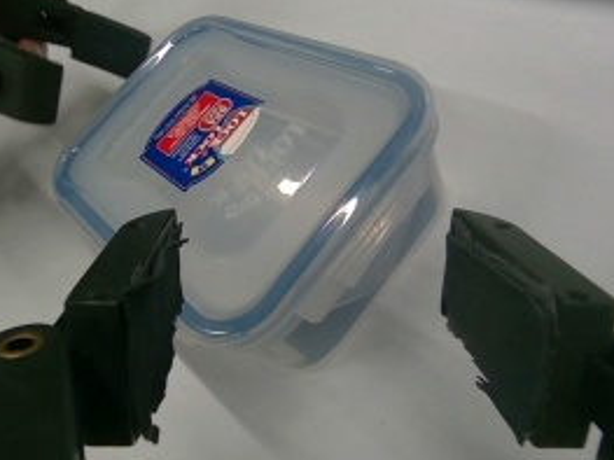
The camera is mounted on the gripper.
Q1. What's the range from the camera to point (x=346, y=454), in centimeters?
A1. About 14.6 centimeters.

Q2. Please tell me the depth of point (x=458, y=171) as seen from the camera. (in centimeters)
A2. About 17.7 centimeters.

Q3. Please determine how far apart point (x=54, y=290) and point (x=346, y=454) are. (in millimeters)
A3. About 157 millimeters.

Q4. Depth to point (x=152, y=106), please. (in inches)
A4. About 7.0 inches.

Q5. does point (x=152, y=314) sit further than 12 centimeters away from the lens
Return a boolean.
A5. False

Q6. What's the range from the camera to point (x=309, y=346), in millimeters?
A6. About 166 millimeters.

